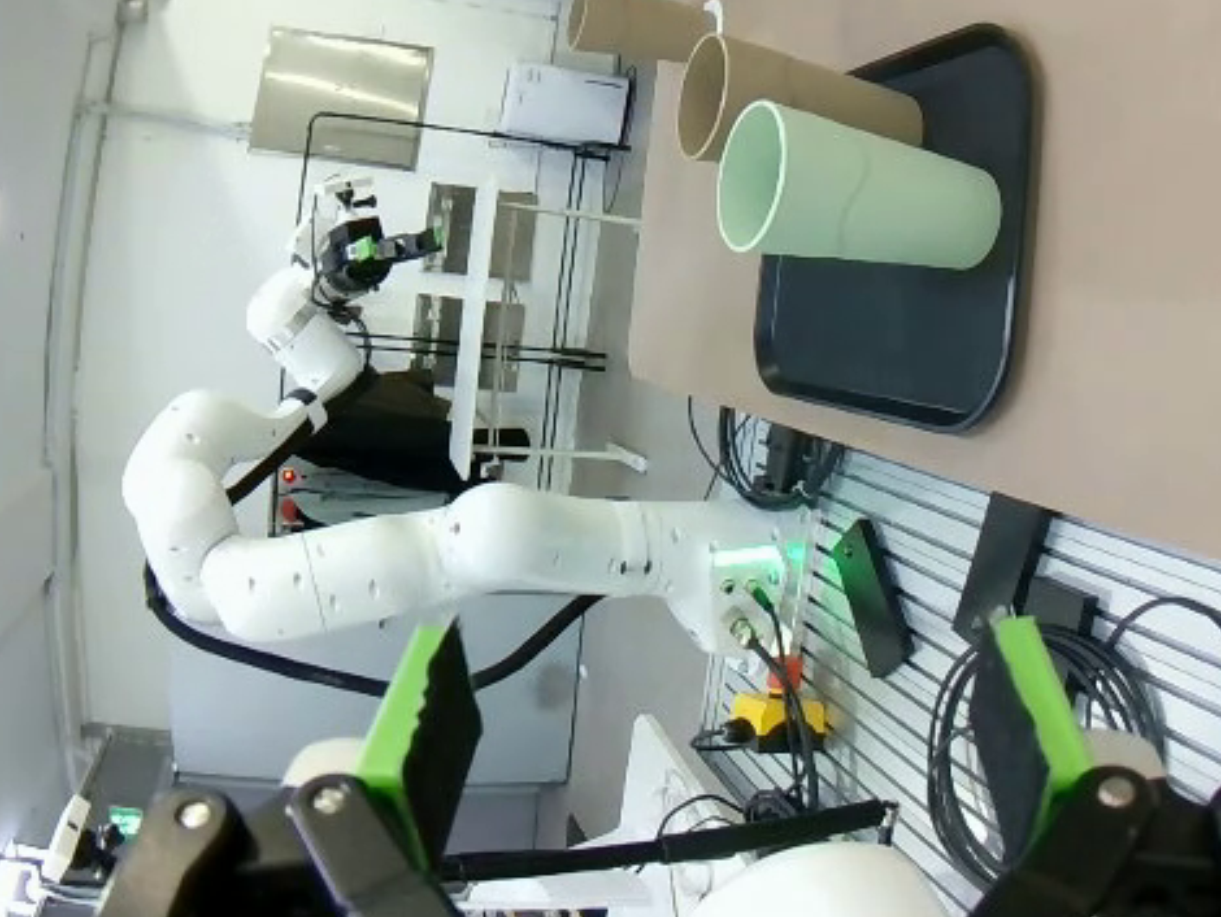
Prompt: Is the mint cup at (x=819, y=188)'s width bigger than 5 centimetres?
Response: Yep.

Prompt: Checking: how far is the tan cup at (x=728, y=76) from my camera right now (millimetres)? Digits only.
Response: 556

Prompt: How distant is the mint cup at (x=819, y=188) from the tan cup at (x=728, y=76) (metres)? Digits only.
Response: 0.120

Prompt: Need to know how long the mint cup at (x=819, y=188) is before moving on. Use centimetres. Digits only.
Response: 17.1

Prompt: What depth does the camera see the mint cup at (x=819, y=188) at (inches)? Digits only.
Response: 19.1

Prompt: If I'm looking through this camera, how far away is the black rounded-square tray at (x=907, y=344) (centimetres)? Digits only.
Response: 62.9

